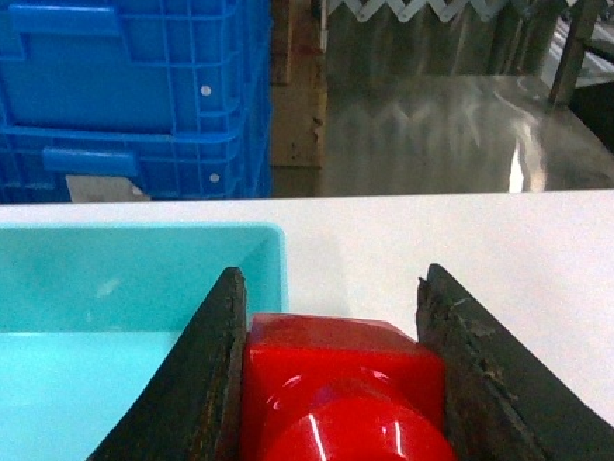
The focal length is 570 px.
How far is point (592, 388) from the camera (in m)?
0.416
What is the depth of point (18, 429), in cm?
37.1
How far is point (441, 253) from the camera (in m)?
0.528
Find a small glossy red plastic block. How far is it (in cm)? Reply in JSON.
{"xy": [342, 394], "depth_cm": 7.3}
